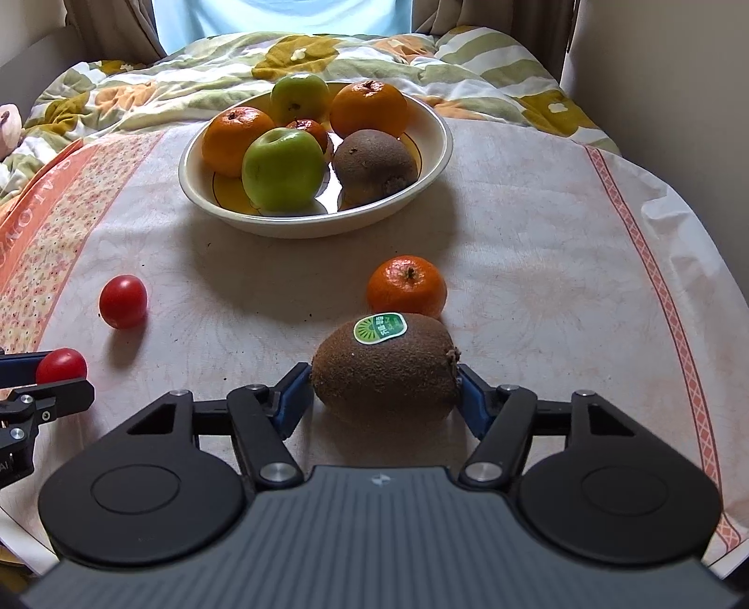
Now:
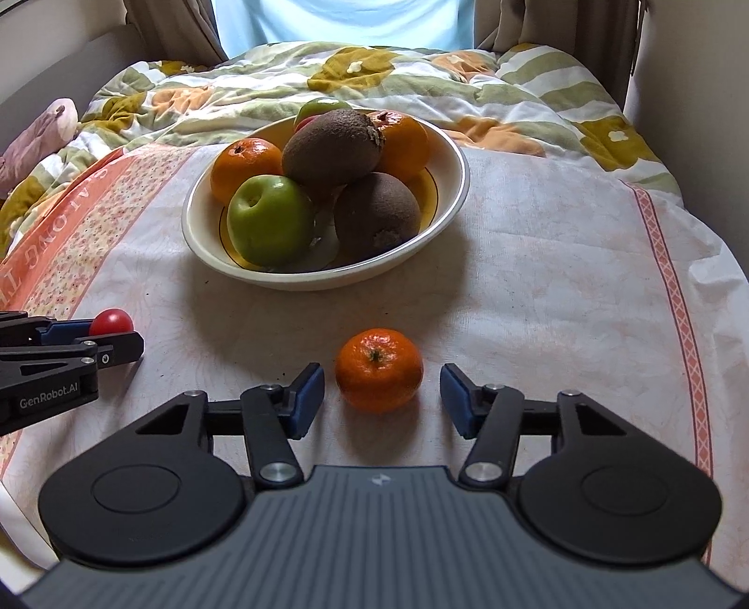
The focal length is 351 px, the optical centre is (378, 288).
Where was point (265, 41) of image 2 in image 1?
[203, 35]
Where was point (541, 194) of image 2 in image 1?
[506, 151]
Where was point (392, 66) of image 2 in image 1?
[336, 51]
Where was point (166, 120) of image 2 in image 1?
[111, 119]
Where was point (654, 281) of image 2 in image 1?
[613, 218]
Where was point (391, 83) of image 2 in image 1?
[336, 68]
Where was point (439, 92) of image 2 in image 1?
[384, 74]
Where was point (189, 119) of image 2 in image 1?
[135, 114]
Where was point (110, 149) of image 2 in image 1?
[59, 148]
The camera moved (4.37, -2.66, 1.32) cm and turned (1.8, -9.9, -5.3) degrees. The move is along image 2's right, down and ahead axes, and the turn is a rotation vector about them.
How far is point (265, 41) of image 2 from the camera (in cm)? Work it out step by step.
Match in image 1: (203, 35)
Lens distortion: too large to triangulate
Depth by eye ≈ 124.7 cm
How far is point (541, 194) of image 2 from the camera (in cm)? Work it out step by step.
Match in image 1: (506, 151)
Lens distortion: too large to triangulate
Depth by eye ≈ 24.9 cm
